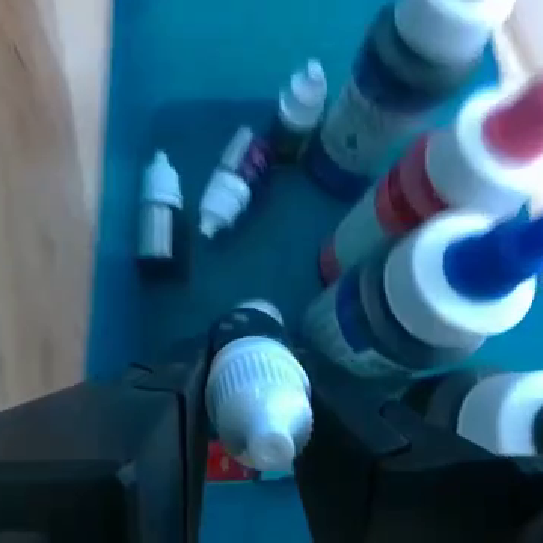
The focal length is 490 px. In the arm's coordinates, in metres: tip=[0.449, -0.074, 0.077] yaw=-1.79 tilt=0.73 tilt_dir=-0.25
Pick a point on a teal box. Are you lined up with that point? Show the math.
Teal box: pixel (163, 91)
Where the gripper would land, going straight down: (251, 357)
Error right in the image ~ -0.027 m
Error up in the image ~ 0.135 m
Image right, in the arm's axes = (cos(yaw), sin(yaw)) = (cos(-1.79), sin(-1.79)) = (-0.217, -0.976)
Image up, in the arm's axes = (-sin(yaw), cos(yaw)) = (0.976, -0.217)
Move = error right * image right + error up * image up = -0.027 * (-0.217, -0.976) + 0.135 * (0.976, -0.217) = (0.138, -0.003) m
Target = tip + move = (0.449, -0.074) + (0.138, -0.003) = (0.587, -0.077) m
Distance to move = sqrt(0.138**2 + (-0.003)**2) = 0.138 m
Lined up (within 0.02 m)? 0.138 >= 0.02, so no
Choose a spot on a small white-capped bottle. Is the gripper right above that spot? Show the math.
Small white-capped bottle: pixel (257, 388)
Where the gripper would land, going straight down: (251, 357)
Error right in the image ~ -0.002 m
Error up in the image ~ -0.012 m
Image right, in the arm's axes = (cos(yaw), sin(yaw)) = (cos(-1.79), sin(-1.79)) = (-0.217, -0.976)
Image up, in the arm's axes = (-sin(yaw), cos(yaw)) = (0.976, -0.217)
Move = error right * image right + error up * image up = -0.002 * (-0.217, -0.976) + (-0.012) * (0.976, -0.217) = (-0.011, 0.005) m
Target = tip + move = (0.449, -0.074) + (-0.011, 0.005) = (0.438, -0.069) m
Distance to move = sqrt((-0.011)**2 + 0.005**2) = 0.012 m
Lined up (within 0.02 m)? 0.012 < 0.02, so yes
